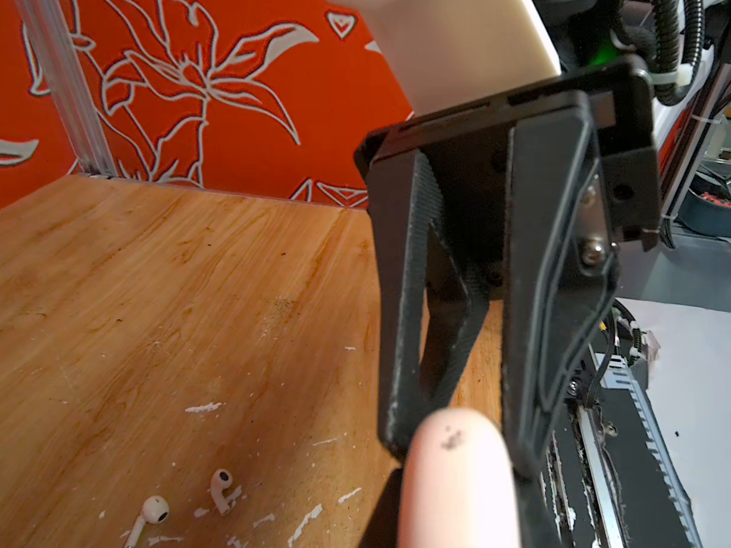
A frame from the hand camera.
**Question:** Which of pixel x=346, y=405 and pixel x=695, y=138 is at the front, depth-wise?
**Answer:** pixel x=346, y=405

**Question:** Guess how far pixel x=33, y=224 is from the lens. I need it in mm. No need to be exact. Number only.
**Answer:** 653

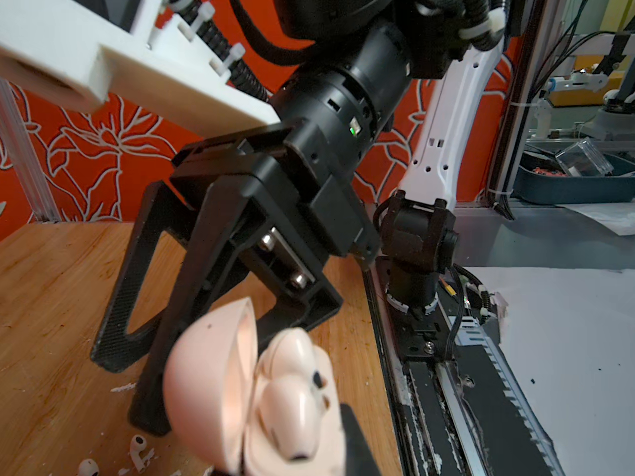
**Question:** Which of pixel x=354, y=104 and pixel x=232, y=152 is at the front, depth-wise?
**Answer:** pixel x=232, y=152

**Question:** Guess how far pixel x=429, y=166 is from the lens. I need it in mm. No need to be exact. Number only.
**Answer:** 402

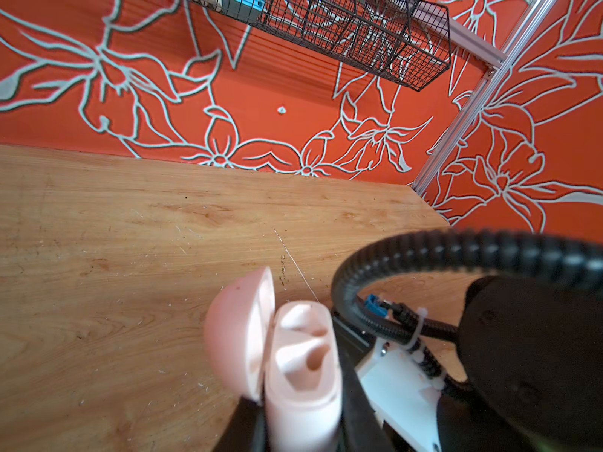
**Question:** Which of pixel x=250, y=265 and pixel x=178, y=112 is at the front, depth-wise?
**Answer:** pixel x=250, y=265

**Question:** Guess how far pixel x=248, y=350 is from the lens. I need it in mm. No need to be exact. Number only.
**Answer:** 67

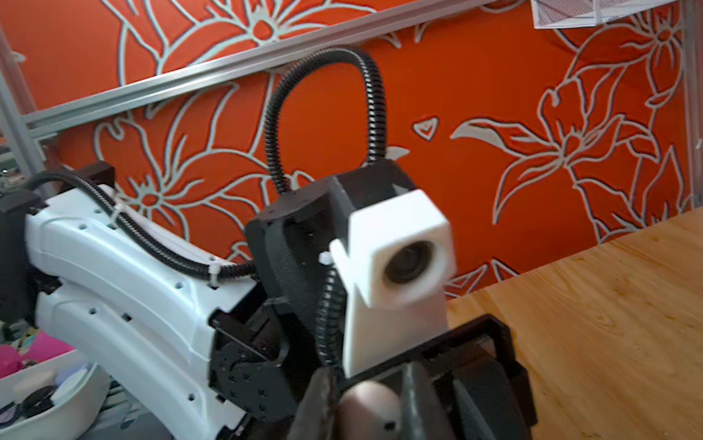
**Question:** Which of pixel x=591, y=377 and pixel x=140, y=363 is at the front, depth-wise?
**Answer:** pixel x=140, y=363

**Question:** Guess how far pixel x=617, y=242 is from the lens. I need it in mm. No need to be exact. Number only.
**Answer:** 687

